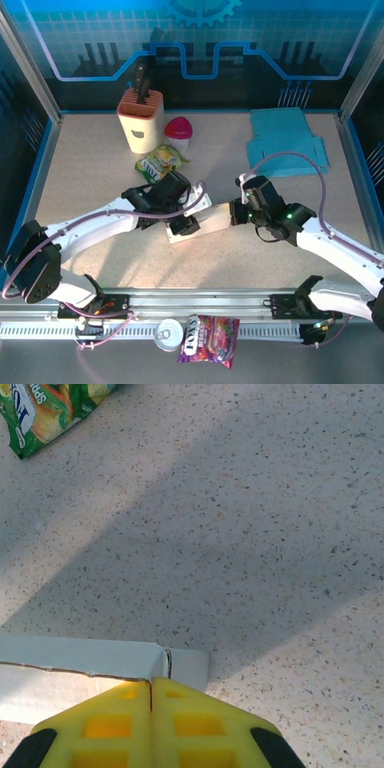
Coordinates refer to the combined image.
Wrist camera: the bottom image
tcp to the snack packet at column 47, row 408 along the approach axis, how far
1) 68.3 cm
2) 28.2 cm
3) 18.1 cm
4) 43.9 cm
2
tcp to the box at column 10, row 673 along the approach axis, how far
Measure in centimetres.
1.4 cm.
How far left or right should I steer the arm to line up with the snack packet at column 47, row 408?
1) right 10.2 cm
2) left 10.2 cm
2
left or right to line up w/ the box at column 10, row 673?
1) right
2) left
2
